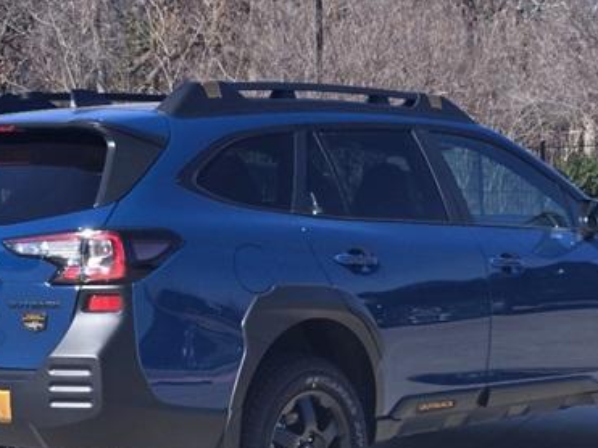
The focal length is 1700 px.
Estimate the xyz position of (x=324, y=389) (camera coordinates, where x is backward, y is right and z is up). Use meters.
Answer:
(-7.00, 0.11, -0.68)

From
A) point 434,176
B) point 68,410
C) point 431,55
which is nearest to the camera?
point 68,410

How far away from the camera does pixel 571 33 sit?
34703 millimetres

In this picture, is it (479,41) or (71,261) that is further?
(479,41)

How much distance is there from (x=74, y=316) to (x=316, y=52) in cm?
2510

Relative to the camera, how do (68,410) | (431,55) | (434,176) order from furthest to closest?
(431,55), (434,176), (68,410)

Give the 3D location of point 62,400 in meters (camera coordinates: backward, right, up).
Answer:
(-6.27, -0.88, -0.65)

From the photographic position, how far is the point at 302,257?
6930 mm

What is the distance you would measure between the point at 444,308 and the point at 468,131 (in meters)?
1.09

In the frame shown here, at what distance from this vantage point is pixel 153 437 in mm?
6344

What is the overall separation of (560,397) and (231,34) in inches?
1066

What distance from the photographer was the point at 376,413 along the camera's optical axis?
7.32 m

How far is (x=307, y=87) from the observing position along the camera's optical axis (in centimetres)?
780

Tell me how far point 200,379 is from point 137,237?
59 centimetres

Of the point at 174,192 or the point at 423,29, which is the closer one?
the point at 174,192

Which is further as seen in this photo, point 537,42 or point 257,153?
point 537,42

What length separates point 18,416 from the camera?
250 inches

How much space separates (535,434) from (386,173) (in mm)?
2885

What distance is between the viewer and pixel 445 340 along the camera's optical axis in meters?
7.55

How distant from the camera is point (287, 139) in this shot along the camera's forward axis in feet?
24.0

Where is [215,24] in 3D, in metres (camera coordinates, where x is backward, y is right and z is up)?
(-34.04, -1.68, 3.98)

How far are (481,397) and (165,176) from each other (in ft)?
6.73

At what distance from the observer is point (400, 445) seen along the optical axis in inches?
378
